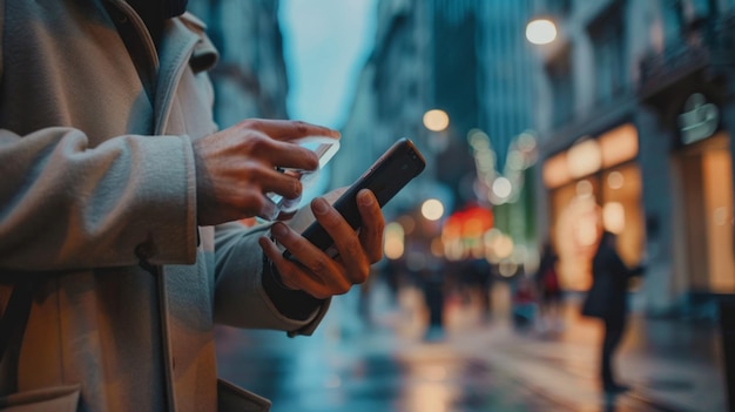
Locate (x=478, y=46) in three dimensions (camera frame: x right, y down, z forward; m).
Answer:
(11.47, -16.50, 69.25)

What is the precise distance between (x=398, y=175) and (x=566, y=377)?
876cm

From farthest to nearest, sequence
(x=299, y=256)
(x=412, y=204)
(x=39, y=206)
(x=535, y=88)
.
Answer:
(x=412, y=204), (x=535, y=88), (x=299, y=256), (x=39, y=206)

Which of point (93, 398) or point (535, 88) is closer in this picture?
point (93, 398)

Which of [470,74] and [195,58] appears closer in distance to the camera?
[195,58]

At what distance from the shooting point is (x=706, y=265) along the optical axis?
17.3 meters

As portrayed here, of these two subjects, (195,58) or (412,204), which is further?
(412,204)

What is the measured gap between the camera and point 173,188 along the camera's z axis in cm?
103

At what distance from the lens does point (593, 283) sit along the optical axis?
9.18m

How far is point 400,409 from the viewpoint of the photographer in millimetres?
7422

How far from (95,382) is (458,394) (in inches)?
298

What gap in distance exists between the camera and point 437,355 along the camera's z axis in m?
11.8

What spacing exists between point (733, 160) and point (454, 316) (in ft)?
29.5

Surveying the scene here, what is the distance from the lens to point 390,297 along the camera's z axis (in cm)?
3008

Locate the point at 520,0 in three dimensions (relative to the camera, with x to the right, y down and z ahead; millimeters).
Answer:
(16535, -22174, 72312)

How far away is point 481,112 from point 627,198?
5112 centimetres

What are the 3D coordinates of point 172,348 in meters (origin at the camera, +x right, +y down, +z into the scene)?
(-0.37, 0.27, 1.26)

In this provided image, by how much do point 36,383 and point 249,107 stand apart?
144ft

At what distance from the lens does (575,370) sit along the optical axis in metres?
9.86

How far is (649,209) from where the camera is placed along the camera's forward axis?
19.0 m

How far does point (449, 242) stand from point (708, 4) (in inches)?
1288

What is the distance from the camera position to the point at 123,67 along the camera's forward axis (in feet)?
4.13

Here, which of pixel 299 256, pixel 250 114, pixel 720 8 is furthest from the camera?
pixel 250 114
